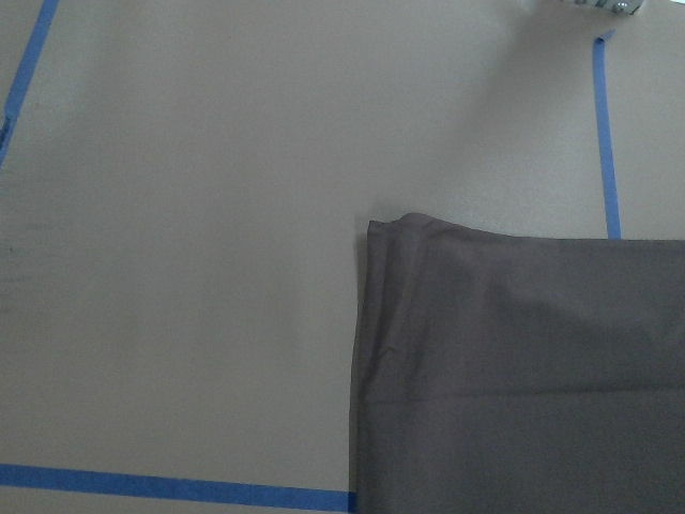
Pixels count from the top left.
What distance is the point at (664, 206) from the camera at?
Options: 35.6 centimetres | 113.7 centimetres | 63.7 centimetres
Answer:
35.6 centimetres
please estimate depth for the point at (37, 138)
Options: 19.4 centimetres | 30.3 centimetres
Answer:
30.3 centimetres
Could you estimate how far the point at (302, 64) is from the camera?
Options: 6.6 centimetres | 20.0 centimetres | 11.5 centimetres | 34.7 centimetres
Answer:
34.7 centimetres
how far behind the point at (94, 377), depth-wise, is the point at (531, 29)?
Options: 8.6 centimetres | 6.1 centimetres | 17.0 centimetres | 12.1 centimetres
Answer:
12.1 centimetres
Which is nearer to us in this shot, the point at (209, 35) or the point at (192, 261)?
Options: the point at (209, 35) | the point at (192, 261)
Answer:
the point at (192, 261)
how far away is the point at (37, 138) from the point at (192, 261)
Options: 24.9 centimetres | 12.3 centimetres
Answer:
12.3 centimetres
